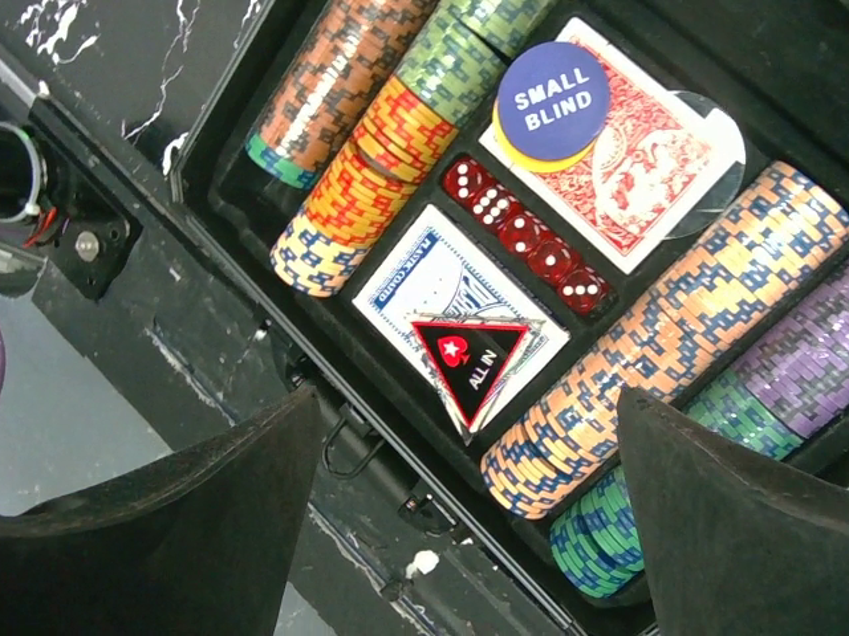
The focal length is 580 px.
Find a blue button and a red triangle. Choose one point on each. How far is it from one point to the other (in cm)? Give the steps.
Blue button: pixel (553, 96), depth: about 23.7 cm
Red triangle: pixel (471, 350), depth: about 26.5 cm
Difference in the image plane: about 11.2 cm
Depth difference = 26.5 - 23.7 = 2.8 cm
Straight-line distance = sqrt(difference in the image plane^2 + depth difference^2) = sqrt(11.2^2 + 2.8^2) = 11.5 cm
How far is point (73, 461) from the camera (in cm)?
42.7
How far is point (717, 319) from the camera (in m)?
0.216
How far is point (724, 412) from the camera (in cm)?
22.2
